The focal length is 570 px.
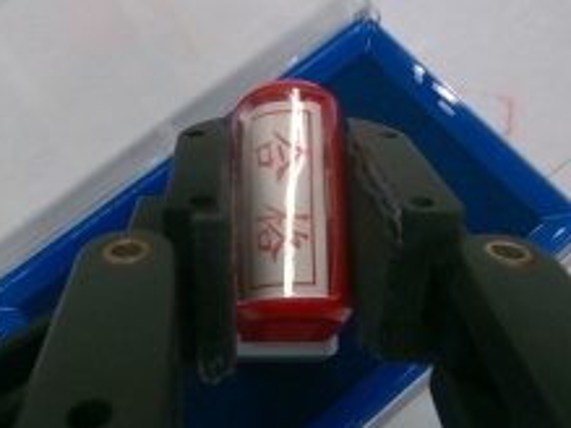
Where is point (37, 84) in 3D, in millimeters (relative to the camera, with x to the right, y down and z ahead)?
(-80, -41, 177)

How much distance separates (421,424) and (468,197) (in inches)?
2.30

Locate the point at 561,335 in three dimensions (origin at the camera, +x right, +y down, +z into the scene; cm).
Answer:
(3.1, 1.4, 6.5)

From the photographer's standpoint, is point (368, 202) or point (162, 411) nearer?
point (162, 411)

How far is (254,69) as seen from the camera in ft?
0.586

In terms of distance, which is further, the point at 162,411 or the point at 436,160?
the point at 436,160

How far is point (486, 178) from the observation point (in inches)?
5.88

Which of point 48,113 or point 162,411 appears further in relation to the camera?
point 48,113

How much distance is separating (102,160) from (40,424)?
0.415ft

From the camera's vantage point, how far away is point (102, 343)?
61mm

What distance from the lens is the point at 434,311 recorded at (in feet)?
0.288

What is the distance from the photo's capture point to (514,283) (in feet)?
0.244

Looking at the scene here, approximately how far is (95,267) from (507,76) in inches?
5.78

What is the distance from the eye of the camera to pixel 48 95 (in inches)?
6.90

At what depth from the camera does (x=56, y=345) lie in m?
0.060

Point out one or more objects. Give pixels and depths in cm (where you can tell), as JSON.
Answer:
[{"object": "clear lid", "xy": [22, 66]}, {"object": "red stamp", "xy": [293, 215], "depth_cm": 10.0}, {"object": "blue ink pad case", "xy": [491, 189], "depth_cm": 14.8}]

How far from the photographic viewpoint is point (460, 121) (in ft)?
0.502

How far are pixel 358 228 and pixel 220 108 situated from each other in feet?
0.285
